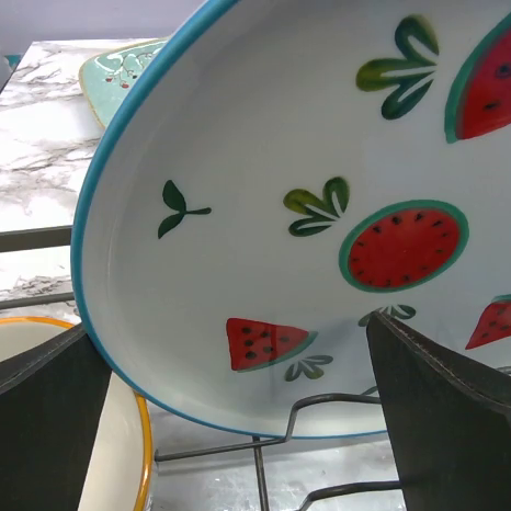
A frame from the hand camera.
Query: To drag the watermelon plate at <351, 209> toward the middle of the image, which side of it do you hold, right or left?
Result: Left.
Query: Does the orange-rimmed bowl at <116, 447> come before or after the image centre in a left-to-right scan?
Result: Before.
